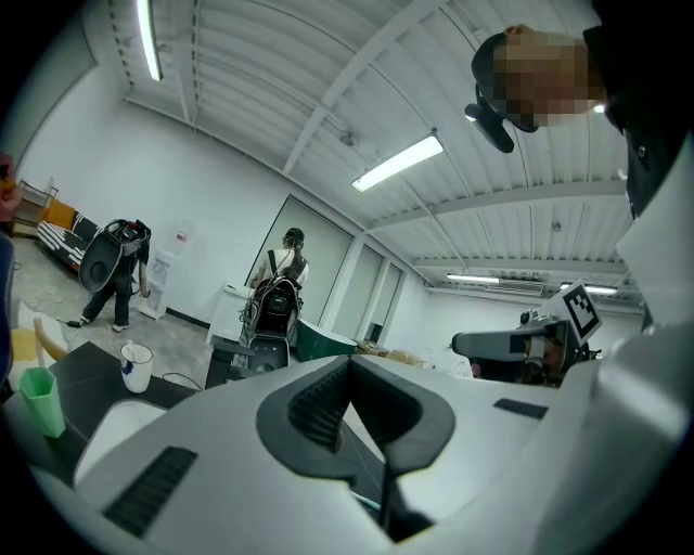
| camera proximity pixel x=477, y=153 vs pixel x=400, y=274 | Pixel x=477, y=153. |
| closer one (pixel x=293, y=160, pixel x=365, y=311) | Pixel x=293, y=160. |
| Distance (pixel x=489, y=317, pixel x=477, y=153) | 3.93 metres. |
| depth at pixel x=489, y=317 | 3.33 metres. |
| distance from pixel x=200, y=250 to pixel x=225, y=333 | 1.21 metres. |
